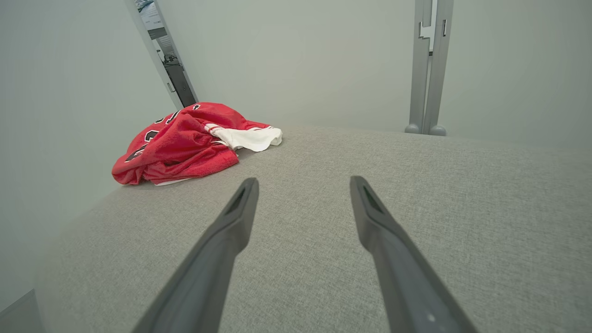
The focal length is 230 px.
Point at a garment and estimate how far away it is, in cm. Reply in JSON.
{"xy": [184, 143], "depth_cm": 35.7}
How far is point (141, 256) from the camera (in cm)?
26.7
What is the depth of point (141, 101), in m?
0.781
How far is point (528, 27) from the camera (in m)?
0.428
